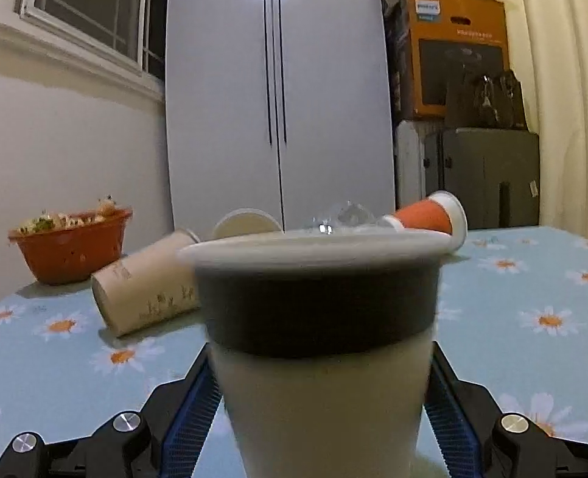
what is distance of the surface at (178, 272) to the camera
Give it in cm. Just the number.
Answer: 27.8
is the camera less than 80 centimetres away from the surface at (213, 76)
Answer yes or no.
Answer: No
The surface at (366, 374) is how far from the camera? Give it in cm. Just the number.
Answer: 7.6
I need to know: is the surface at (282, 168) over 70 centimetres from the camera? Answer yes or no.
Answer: Yes
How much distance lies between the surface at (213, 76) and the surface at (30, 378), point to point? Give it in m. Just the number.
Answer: 1.595
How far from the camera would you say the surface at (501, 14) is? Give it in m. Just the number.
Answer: 1.162
